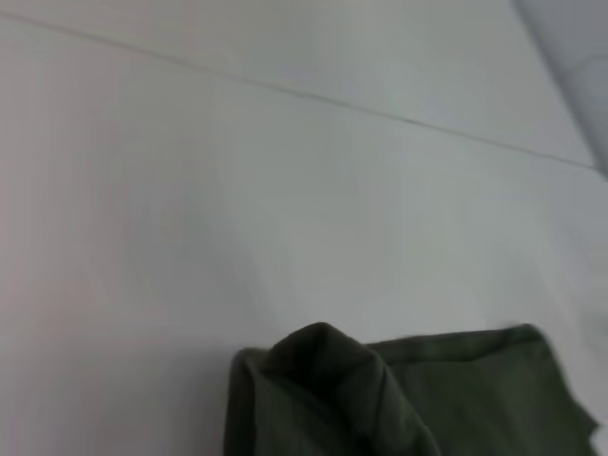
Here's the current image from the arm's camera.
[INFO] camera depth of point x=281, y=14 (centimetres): 56.8
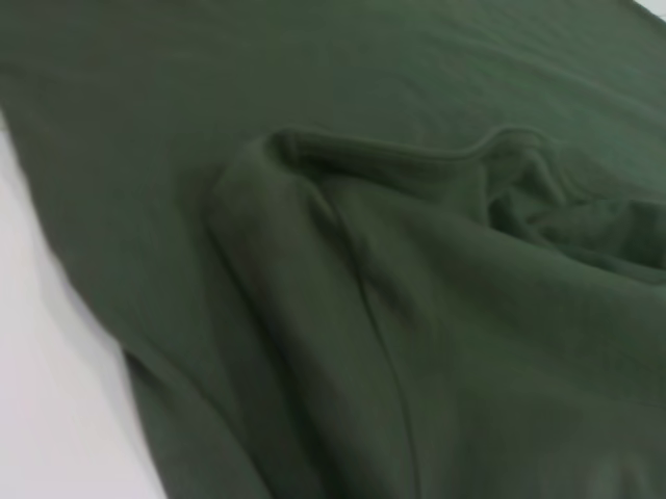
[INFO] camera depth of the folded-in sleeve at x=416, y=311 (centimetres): 27.6
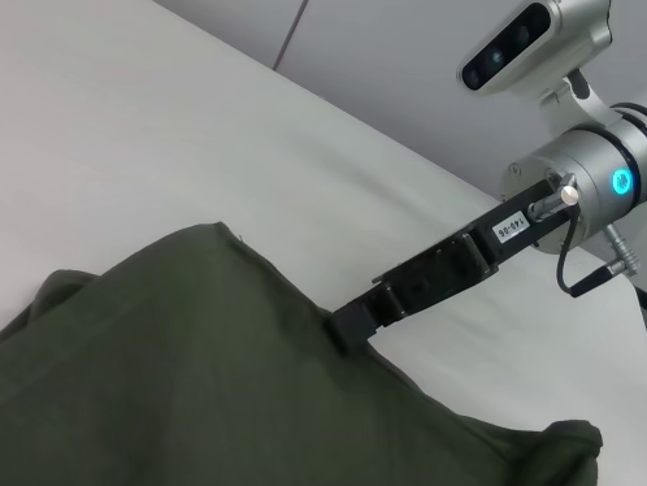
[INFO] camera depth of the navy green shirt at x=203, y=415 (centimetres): 27.9
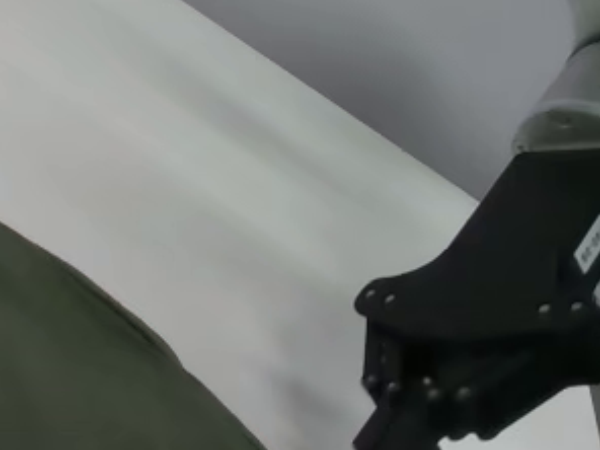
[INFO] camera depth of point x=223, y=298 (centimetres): 47.0
